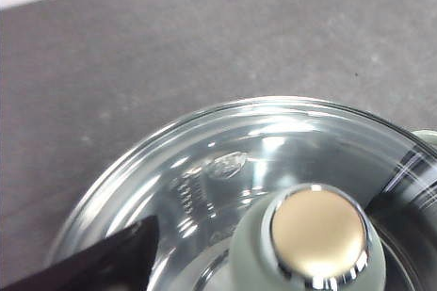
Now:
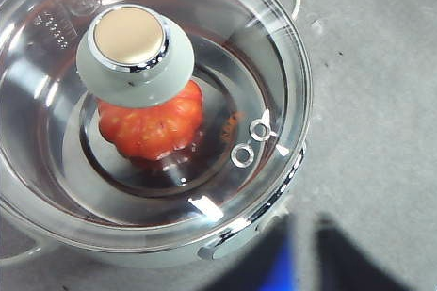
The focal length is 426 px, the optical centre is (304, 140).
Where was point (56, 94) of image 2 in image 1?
[165, 275]
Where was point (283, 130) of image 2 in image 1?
out of view
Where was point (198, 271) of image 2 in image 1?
out of view
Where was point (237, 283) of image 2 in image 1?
on the gripper
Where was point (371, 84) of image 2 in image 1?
out of view
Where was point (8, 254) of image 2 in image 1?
out of view
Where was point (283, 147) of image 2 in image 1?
out of view
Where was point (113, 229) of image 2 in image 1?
out of view
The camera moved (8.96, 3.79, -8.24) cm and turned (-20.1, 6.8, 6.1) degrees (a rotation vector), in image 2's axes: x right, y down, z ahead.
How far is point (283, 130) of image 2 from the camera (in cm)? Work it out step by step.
Same point in image 1: out of view, so can't triangulate
Depth by eye: about 32.9 cm
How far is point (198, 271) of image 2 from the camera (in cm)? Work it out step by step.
Same point in image 1: out of view, so can't triangulate
Depth by eye: about 41.0 cm
